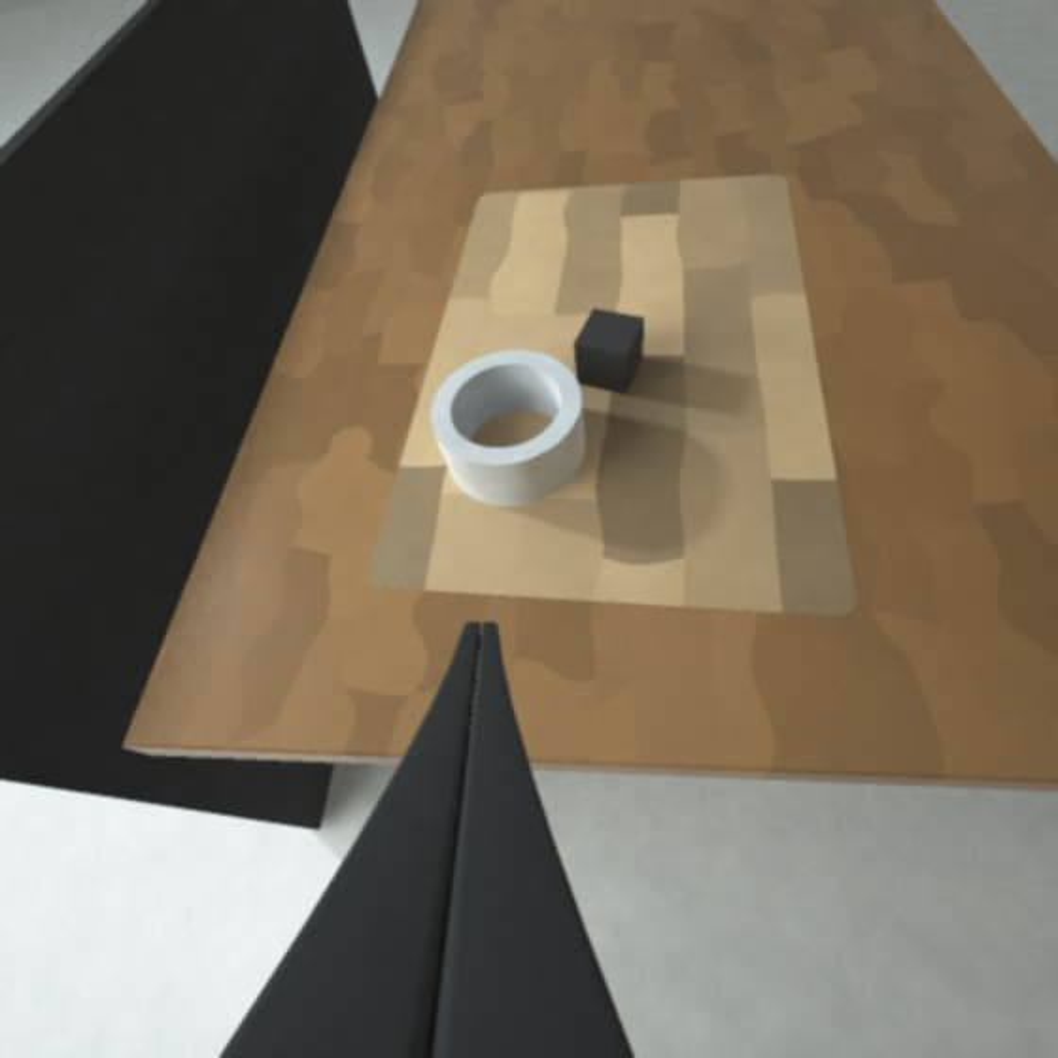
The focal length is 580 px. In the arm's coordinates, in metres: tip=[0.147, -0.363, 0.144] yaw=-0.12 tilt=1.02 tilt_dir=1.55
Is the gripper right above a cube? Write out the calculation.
Cube: pixel (609, 350)
Where the gripper would land, going straight down: (549, 750)
Offset right in the image ≈ 0.050 m
Offset up in the image ≈ 0.264 m
Image right, in the arm's axes = (cos(yaw), sin(yaw)) = (cos(-0.12), sin(-0.12)) = (0.993, -0.120)
Image up, in the arm's axes = (-sin(yaw), cos(yaw)) = (0.120, 0.993)
Move = offset right × image right + offset up × image up = 0.050 × (0.993, -0.120) + 0.264 × (0.120, 0.993) = (0.081, 0.256) m
Target = tip + move = (0.147, -0.363) + (0.081, 0.256) = (0.228, -0.107) m
Length of the move = √(0.081² + 0.256²) = 0.269 m
Lined up (within 0.02 m)? 0.269 ≥ 0.02, so no
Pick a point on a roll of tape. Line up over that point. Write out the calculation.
Roll of tape: pixel (499, 395)
Where the gripper would land, going straight down: (549, 750)
Offset right in the image ≈ -0.033 m
Offset up in the image ≈ 0.251 m
Image right, in the arm's axes = (cos(yaw), sin(yaw)) = (cos(-0.12), sin(-0.12)) = (0.993, -0.120)
Image up, in the arm's axes = (-sin(yaw), cos(yaw)) = (0.120, 0.993)
Move = offset right × image right + offset up × image up = -0.033 × (0.993, -0.120) + 0.251 × (0.120, 0.993) = (-0.003, 0.253) m
Target = tip + move = (0.147, -0.363) + (-0.003, 0.253) = (0.144, -0.110) m
Length of the move = √((-0.003)² + 0.253²) = 0.253 m
Lined up before the move (within 0.02 m)? 0.253 ≥ 0.02, so no
